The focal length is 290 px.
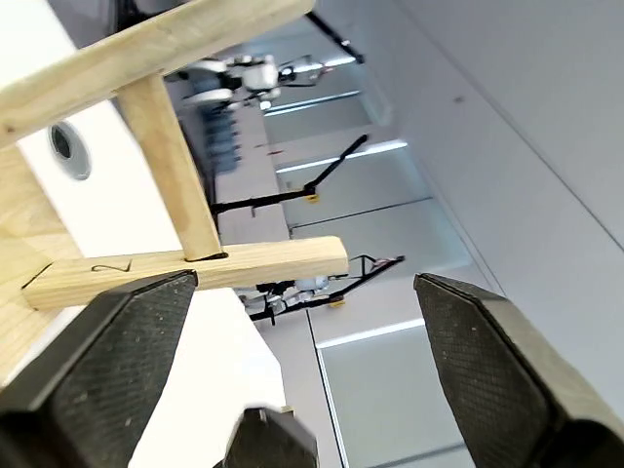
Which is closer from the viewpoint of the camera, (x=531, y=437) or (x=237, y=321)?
(x=531, y=437)

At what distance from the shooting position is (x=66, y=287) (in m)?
0.179

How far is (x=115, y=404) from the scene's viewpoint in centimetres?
6.2

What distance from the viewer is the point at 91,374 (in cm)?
5.5

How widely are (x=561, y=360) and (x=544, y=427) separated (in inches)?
0.53

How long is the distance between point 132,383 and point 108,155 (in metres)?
0.346

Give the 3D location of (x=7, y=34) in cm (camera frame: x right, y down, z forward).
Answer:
(-23.1, -16.8, 21.3)

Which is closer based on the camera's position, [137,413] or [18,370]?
[137,413]

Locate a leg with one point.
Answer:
(181, 185)

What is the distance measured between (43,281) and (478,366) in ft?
0.776

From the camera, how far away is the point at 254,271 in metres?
0.162

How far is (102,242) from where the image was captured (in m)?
0.290

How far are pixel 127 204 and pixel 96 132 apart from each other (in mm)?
79

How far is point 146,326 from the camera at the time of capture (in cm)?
7.3

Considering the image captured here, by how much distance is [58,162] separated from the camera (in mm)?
252

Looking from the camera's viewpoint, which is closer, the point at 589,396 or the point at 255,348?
the point at 589,396

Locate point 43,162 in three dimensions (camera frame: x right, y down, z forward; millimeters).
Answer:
(-212, -74, 233)

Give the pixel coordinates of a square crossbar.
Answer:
[172,166]

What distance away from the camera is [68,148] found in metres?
0.266
